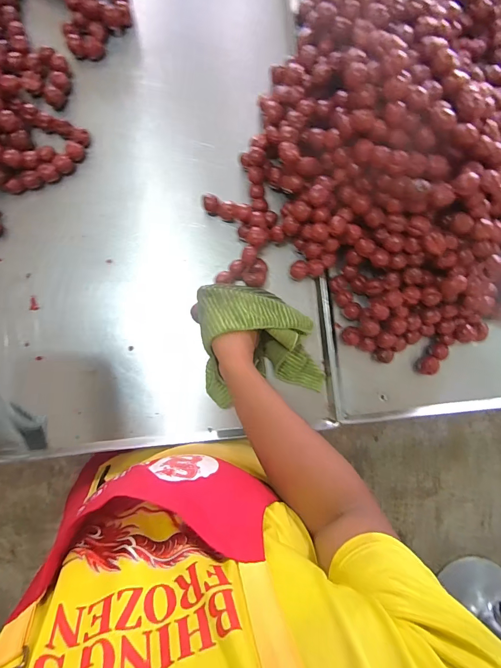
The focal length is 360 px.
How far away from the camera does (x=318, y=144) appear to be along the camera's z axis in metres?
0.64

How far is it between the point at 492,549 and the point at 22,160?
2038 millimetres

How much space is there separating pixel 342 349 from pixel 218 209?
0.36 meters

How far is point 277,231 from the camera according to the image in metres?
0.68

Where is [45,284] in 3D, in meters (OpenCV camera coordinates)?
(-0.387, -0.093, 0.683)

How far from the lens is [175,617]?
10.33 inches

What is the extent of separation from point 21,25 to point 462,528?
81.34 inches

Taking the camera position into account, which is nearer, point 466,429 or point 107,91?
point 107,91

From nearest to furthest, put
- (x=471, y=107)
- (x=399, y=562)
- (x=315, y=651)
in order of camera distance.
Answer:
(x=315, y=651) < (x=399, y=562) < (x=471, y=107)

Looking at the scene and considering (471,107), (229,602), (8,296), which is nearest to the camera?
(229,602)

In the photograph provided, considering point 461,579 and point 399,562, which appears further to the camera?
point 461,579

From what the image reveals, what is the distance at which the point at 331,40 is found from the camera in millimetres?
667

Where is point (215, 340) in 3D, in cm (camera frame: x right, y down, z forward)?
(-5.4, 1.0, 56.1)

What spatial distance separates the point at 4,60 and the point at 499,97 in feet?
2.99

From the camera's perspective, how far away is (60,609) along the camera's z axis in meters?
0.27

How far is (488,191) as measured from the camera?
0.57 m

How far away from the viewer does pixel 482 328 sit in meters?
0.70

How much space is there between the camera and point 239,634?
0.24 metres

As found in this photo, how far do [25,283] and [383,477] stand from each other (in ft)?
4.62

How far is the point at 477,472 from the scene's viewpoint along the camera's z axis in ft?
4.80

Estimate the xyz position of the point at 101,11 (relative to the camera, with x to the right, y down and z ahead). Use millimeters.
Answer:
(-291, -629, 707)

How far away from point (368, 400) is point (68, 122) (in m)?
0.80
